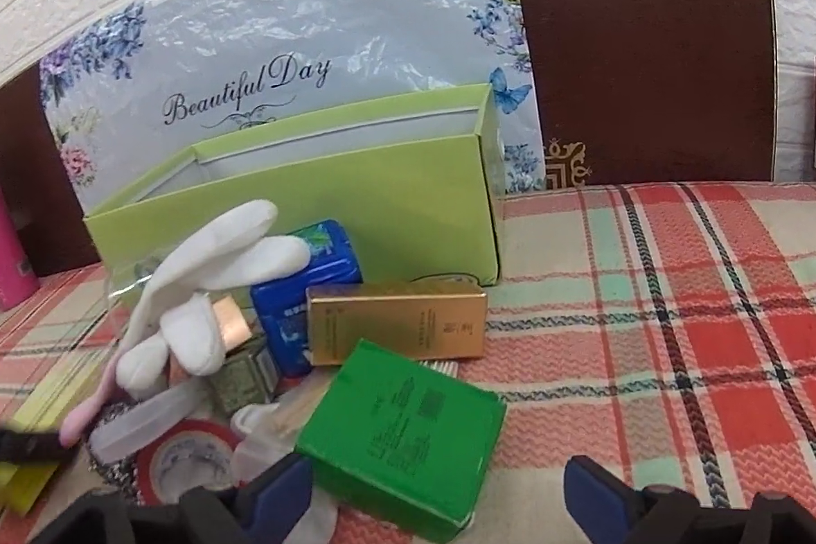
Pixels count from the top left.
Prompt: So in this shot, is the brown headboard at <647, 1> right or left of the green box at <400, 439>?
a. left b. right
Response: b. right

Prompt: Looking at the picture, would you say the brown headboard at <647, 1> is left or right of the brown box at <420, 320>?
a. right b. left
Response: a. right

Prompt: left or right: which way does the blue pack go to reach the brown box at <420, 320>?
a. right b. left
Response: a. right

Prompt: Is the green box at <400, 439> too wide to be grasped by fingers that can open only to 5.6 inches?
a. Yes b. No
Response: b. No

Prompt: The blue pack remains still. In the picture, must the green box at <400, 439> travel down or up to get to it?
a. up b. down
Response: a. up

Prompt: Camera-relative depth: does the brown headboard at <647, 1> move closer or farther to get to the green box at <400, 439>?
a. farther b. closer
Response: b. closer

Prompt: In screen terms, is the brown box at <420, 320> up or down from the green box at <400, 439>?
a. up b. down
Response: a. up

Prompt: The brown headboard at <647, 1> is the goal: which vertical direction on screen gets the green box at <400, 439> there?
a. down b. up
Response: b. up

